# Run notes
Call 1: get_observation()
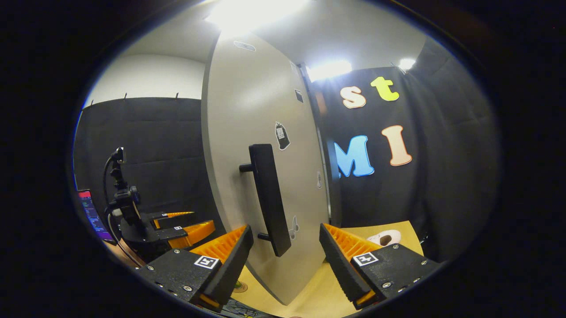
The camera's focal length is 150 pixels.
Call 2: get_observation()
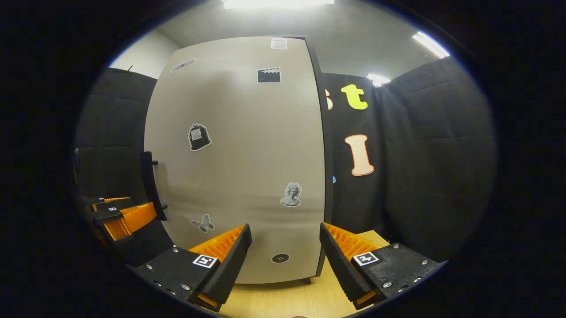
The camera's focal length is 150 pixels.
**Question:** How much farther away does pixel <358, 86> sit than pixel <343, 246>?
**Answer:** Around 84.8 cm.

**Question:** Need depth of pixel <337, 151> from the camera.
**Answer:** Around 81.3 cm.

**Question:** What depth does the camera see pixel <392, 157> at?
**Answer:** Around 75.0 cm.

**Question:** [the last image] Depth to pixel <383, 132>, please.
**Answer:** Around 82.3 cm.

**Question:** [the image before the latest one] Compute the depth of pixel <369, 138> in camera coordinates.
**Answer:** Around 79.6 cm.

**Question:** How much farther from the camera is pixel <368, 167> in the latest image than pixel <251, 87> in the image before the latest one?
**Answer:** 58.9 cm.

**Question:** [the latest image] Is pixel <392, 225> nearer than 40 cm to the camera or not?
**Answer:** No.

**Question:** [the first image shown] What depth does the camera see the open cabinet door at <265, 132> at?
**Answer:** Around 20.6 cm.

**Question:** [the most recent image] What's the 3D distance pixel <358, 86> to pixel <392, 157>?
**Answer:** Around 73.8 cm.

